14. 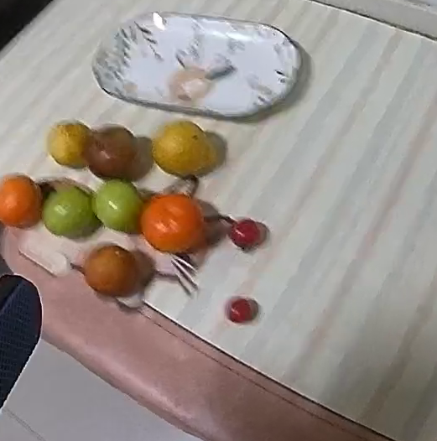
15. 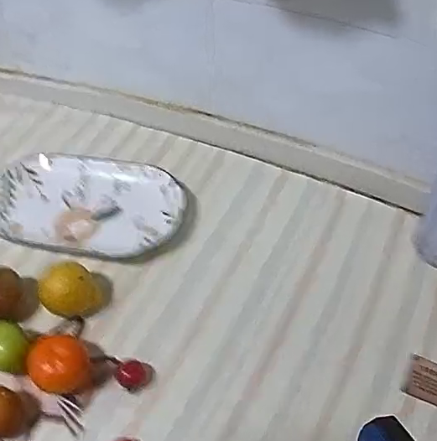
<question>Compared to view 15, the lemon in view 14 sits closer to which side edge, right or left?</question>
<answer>right</answer>
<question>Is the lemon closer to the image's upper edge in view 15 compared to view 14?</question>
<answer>no</answer>
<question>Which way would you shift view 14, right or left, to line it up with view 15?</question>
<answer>left</answer>
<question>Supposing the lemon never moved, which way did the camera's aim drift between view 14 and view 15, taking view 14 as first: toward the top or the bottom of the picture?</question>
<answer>the top</answer>
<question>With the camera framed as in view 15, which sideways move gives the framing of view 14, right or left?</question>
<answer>left</answer>
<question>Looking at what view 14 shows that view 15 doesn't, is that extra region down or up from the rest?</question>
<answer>down</answer>
